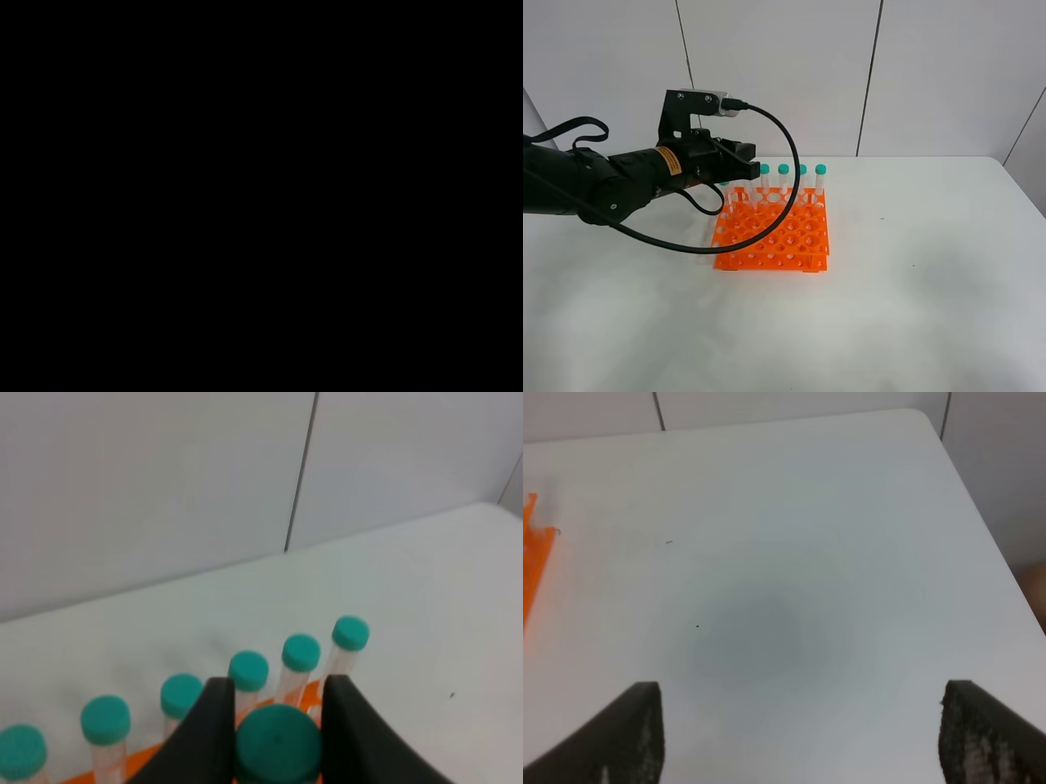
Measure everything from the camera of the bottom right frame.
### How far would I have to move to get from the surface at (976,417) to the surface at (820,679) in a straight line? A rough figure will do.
Approx. 50 cm

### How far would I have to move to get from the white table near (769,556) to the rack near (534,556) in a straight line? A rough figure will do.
Approx. 24 cm

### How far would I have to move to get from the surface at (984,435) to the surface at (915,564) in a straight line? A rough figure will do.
Approx. 35 cm

